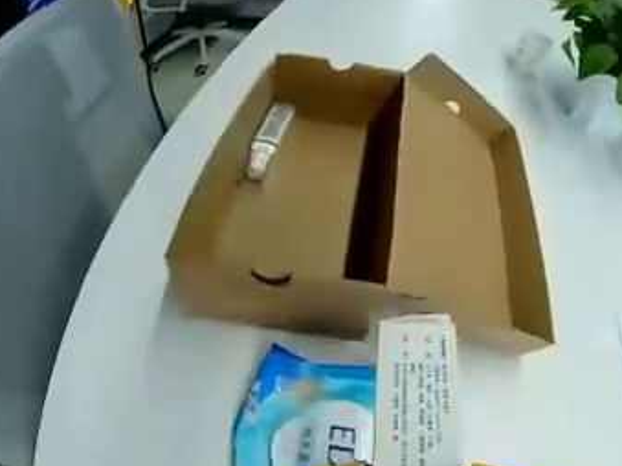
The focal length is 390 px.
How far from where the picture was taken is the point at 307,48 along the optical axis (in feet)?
2.045

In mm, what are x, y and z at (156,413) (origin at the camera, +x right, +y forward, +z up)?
(-131, 270, -134)

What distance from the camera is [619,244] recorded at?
401mm

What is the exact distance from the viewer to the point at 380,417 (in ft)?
0.358

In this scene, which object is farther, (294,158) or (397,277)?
(294,158)

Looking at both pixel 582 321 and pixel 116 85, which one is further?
pixel 116 85

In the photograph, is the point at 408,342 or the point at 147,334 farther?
the point at 147,334

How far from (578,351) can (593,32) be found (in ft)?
1.650

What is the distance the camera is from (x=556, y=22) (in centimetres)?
102.9

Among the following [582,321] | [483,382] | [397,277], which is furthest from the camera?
[582,321]

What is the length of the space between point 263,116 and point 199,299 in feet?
0.762

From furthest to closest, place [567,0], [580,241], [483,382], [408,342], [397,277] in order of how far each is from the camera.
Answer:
1. [567,0]
2. [580,241]
3. [483,382]
4. [397,277]
5. [408,342]

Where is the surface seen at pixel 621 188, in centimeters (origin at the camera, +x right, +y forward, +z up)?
(48.5, 47.7, 9.1)

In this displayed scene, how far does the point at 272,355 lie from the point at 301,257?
0.119m

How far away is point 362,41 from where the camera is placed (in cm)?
65.7

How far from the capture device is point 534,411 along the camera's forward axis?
27.2 cm

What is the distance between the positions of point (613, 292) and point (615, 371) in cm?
10.8

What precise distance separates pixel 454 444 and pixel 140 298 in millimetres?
307

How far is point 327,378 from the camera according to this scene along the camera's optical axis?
0.836 ft

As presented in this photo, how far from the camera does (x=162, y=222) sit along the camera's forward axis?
0.382 metres

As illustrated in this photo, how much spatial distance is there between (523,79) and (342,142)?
463 mm

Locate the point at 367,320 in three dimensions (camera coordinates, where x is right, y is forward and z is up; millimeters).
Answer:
(41, 278, -64)

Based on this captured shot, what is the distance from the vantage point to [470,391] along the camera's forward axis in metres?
0.286
